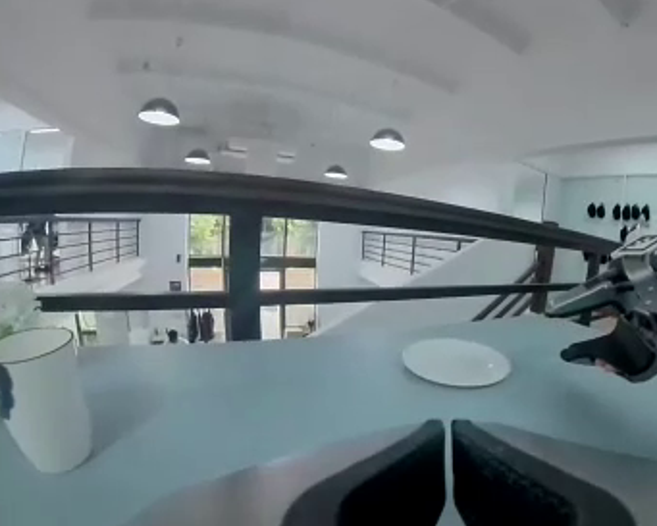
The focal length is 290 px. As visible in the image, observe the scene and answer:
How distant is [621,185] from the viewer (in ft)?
9.464

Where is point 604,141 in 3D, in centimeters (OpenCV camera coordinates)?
(270.0, -138.6, 199.5)

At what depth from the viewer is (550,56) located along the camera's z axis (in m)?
2.489

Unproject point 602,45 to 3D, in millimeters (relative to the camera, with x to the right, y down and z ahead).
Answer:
(2676, -2572, 1827)

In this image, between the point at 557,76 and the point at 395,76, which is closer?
the point at 557,76

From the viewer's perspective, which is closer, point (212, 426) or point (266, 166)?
point (212, 426)

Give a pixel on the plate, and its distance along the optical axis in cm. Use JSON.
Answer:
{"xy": [455, 361], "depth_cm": 37.8}

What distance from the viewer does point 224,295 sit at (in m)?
0.607

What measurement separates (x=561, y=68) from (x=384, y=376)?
410.8 cm

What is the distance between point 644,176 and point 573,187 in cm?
127.1

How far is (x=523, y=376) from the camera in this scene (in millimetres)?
313

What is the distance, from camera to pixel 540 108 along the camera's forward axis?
2741mm

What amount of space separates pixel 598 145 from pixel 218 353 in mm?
3664

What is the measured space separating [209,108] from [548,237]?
640.3 cm

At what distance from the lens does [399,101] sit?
4.754 m

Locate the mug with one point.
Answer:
(39, 394)

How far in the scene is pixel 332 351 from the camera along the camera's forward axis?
43.6cm

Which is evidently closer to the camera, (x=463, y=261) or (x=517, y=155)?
(x=463, y=261)

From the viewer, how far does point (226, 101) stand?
5.351 m
